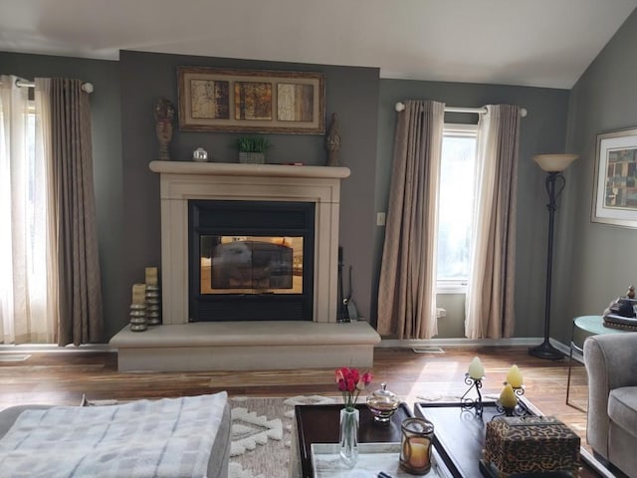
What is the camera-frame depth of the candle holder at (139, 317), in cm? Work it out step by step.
Opposite edges: (138, 303), (138, 331)
Actual size parallel to the image plane ≈ 21.3 cm
Size in pixels = 331 − 303 = 28 px
Focal length ≈ 480 px
Distance = focal length × actual size ÷ size in pixels = 480 × 21.3 ÷ 28 = 365.1 cm
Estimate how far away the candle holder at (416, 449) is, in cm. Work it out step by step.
Opposite edges: (418, 417), (415, 474)
Actual size parallel to the image plane ≈ 20.8 cm
Size in pixels = √((418 − 415)² + (474 − 417)²) = 57 px
Distance = focal length × actual size ÷ size in pixels = 480 × 20.8 ÷ 57 = 175.2 cm
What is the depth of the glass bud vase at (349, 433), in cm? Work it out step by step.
Opposite edges: (350, 407), (348, 467)
Actual size parallel to the image plane ≈ 22.4 cm
Size in pixels = √((350 − 348)² + (467 − 407)²) = 60 px
Distance = focal length × actual size ÷ size in pixels = 480 × 22.4 ÷ 60 = 179.2 cm
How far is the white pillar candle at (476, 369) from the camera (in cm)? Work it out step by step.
Opposite edges: (476, 356), (476, 380)
Actual size parallel to the image plane ≈ 10.5 cm
Size in pixels = 380 − 356 = 24 px
Distance = focal length × actual size ÷ size in pixels = 480 × 10.5 ÷ 24 = 210.0 cm
